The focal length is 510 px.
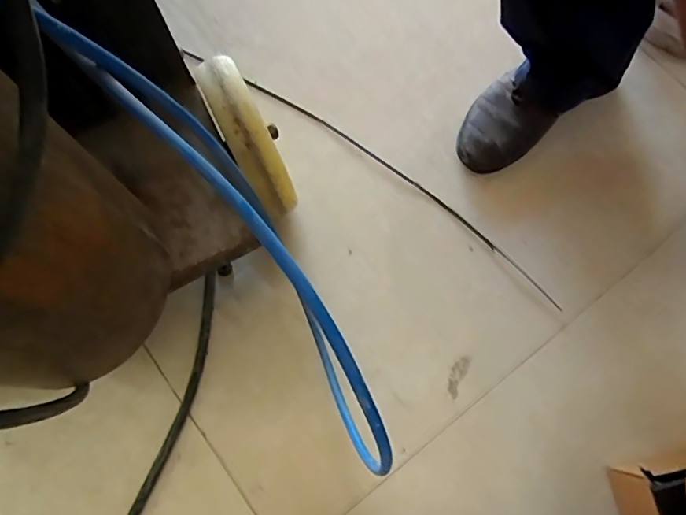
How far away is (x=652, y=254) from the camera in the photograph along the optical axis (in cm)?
66.8

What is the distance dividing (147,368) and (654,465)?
619 mm

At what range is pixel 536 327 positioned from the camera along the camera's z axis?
642mm

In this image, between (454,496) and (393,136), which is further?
(393,136)

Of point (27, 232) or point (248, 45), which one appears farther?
point (248, 45)

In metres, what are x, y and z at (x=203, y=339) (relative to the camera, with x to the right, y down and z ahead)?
(-0.174, 0.102, 0.636)

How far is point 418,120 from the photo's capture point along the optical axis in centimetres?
73.0

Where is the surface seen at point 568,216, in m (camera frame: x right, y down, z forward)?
(0.305, -0.056, 0.692)

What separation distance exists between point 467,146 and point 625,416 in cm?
38.7

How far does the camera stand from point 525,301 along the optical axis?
64.9 cm

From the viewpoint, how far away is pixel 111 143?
0.575 metres

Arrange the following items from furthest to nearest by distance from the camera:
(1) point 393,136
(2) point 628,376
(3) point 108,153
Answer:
(1) point 393,136 > (2) point 628,376 > (3) point 108,153

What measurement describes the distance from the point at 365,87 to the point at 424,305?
0.340 m

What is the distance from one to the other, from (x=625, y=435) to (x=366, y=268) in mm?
371

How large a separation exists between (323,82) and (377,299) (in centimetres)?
34.2

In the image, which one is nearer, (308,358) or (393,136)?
(308,358)

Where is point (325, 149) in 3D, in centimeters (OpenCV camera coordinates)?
(-2.4, -14.9, 70.5)

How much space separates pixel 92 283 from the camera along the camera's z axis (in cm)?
38.8

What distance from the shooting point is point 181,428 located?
1.997 feet

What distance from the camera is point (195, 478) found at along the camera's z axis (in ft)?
1.957

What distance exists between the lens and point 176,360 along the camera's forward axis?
64.3 cm

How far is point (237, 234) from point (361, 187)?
20.3cm

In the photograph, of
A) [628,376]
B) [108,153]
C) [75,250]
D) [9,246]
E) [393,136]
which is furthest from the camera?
[393,136]
